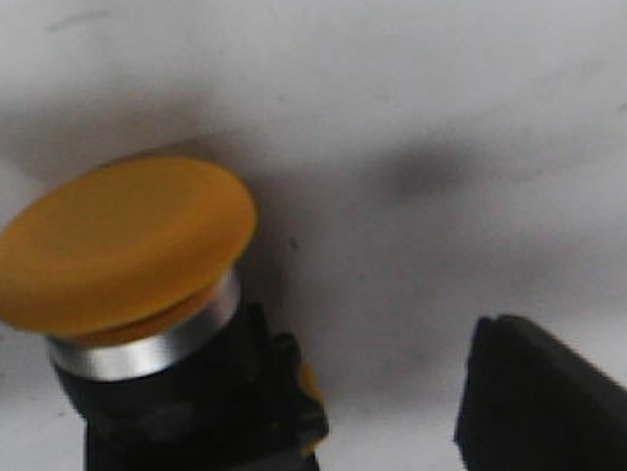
Between the surface at (209, 228) and the surface at (365, 351), the greater distance from the camera belongs to the surface at (365, 351).
From the lens, the surface at (509, 391) is about 4.1 inches away.
The surface at (514, 178) and the surface at (571, 189) sit about 0.4 inches from each other.
Given the surface at (95, 71) and the surface at (571, 189), the farther one from the lens is the surface at (571, 189).
The scene depth at the surface at (444, 43) is 5.2 inches.
Seen from the camera, the surface at (514, 178) lies at a depth of 5.6 inches.
As the crow flies, the surface at (209, 228) to the surface at (95, 71) is 1.3 inches.
